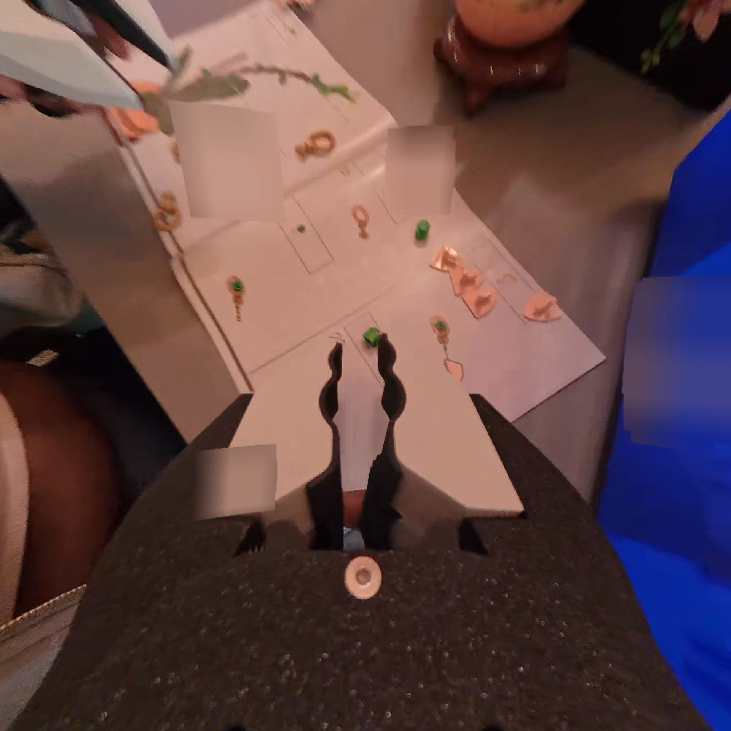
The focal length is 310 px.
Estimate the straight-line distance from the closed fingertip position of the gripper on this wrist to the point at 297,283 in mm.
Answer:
71

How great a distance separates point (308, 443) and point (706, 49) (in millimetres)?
313

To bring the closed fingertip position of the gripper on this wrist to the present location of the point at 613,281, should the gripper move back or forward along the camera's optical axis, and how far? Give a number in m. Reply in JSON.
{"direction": "forward", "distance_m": 0.029}

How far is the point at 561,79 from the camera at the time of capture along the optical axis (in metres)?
0.20

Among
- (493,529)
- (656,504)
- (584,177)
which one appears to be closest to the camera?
(493,529)

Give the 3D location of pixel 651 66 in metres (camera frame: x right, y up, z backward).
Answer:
(0.188, 0.196, -0.202)

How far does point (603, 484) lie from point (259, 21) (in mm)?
414

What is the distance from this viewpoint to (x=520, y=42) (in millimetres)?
180

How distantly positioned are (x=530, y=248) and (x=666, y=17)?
16.1 centimetres

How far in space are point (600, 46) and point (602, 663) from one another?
340mm

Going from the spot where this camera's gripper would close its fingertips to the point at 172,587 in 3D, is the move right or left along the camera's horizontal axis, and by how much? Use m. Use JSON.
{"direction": "left", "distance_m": 0.031}

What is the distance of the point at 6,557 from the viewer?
0.16 meters

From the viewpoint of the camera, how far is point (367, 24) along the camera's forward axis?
0.25 m

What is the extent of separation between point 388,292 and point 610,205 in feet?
0.48

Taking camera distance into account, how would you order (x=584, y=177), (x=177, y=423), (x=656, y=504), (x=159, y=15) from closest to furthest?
(x=656, y=504) < (x=177, y=423) < (x=584, y=177) < (x=159, y=15)

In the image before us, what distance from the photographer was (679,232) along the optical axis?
0.485ft

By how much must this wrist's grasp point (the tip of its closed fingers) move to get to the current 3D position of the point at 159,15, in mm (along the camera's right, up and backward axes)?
(-179, 296, -125)

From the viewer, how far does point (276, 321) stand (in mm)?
181

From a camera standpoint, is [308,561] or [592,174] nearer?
[308,561]

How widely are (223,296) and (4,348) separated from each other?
0.988 feet

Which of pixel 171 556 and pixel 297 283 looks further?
pixel 297 283

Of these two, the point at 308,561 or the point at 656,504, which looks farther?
the point at 656,504

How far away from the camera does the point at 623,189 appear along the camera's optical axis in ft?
0.62

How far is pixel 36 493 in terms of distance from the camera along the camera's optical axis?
17.6 centimetres

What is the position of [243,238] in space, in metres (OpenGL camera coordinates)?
(-0.079, 0.082, -0.198)

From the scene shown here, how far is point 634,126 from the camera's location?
0.655 ft

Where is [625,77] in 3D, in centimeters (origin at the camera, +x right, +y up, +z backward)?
(17.9, 19.8, -21.1)
